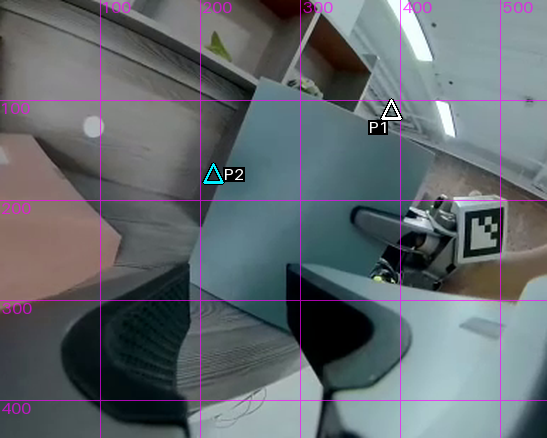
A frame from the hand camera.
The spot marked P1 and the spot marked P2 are 490 cm apart.
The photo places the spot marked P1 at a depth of 399 cm.
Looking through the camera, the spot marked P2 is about 50 cm away.
